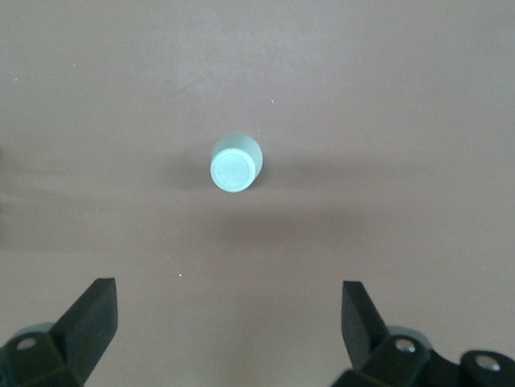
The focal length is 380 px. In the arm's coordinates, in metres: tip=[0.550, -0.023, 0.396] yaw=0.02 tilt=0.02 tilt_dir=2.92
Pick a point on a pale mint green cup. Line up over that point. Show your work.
Pale mint green cup: pixel (235, 167)
Where the gripper would land: (253, 169)
Offset right in the picture ≈ -0.022 m
Offset up in the picture ≈ 0.003 m
Picture right, in the arm's axes = (cos(yaw), sin(yaw)) = (cos(0.02), sin(0.02)) = (1.000, 0.020)
Picture up, in the arm's axes = (-sin(yaw), cos(yaw)) = (-0.020, 1.000)
Move = offset right × picture right + offset up × picture up = -0.022 × (1.000, 0.020) + 0.003 × (-0.020, 1.000) = (-0.022, 0.003) m
Target = tip + move = (0.550, -0.023) + (-0.022, 0.003) = (0.528, -0.020) m
Length of the move = √((-0.022)² + 0.003²) = 0.022 m
Lined up to begin with (within 0.02 m)? 0.022 ≥ 0.02, so no
